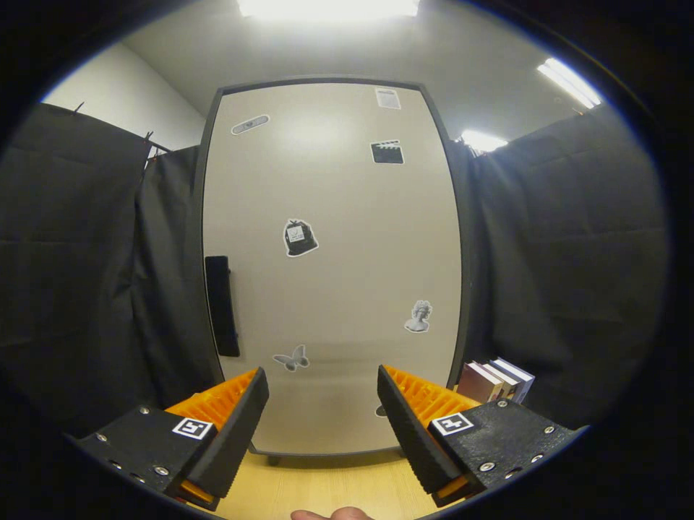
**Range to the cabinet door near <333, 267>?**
about 28.0cm

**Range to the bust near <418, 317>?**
about 29.1cm

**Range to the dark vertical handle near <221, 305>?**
about 24.6cm

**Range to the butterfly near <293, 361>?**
about 27.3cm

